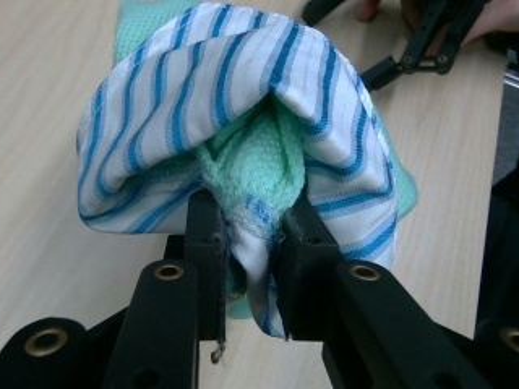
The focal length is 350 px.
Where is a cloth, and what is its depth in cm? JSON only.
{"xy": [232, 111], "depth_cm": 8.2}
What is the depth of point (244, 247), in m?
0.09
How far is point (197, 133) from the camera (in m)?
0.09
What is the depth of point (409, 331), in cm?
5.5
